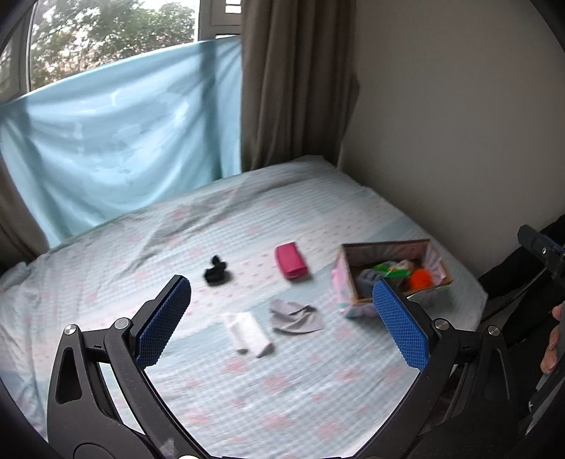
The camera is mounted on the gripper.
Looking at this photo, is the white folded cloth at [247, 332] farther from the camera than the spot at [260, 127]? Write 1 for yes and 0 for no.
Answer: 0
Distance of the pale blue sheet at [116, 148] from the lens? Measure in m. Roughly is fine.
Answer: 0.69 m.
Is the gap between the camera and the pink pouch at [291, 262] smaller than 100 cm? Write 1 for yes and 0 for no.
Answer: 1
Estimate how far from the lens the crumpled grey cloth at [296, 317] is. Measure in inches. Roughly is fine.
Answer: 19 in.
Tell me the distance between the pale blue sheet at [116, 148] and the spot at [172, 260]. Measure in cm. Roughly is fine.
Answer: 58 cm.
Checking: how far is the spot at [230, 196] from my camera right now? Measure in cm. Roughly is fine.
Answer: 77 cm.
